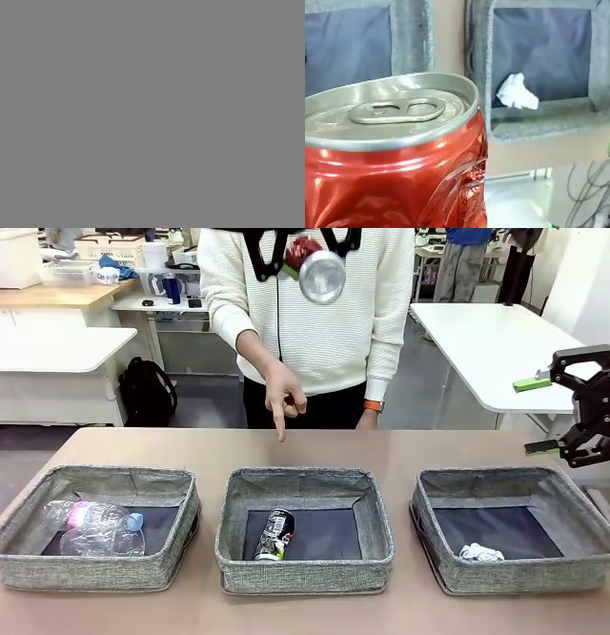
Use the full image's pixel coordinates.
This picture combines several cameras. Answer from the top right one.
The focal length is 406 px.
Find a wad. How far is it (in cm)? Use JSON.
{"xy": [518, 92], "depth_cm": 61.1}
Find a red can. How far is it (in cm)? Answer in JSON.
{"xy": [394, 218], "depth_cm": 9.2}
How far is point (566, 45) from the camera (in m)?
0.635
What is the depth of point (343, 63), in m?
0.561
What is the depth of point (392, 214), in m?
0.091
